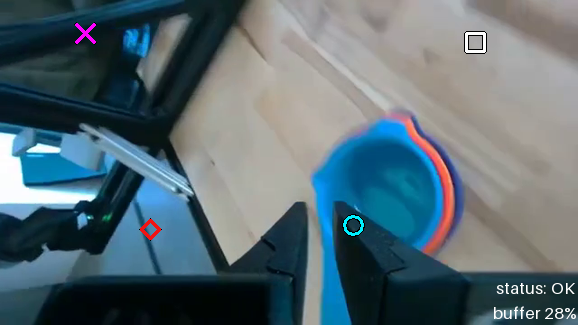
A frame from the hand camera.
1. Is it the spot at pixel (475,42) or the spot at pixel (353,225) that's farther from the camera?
The spot at pixel (475,42).
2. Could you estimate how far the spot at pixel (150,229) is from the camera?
207.8 centimetres.
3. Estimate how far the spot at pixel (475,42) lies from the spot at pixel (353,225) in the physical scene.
18.6 centimetres.
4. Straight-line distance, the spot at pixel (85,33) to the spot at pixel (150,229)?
206.0 centimetres.
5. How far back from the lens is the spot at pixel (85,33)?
28.8 centimetres.
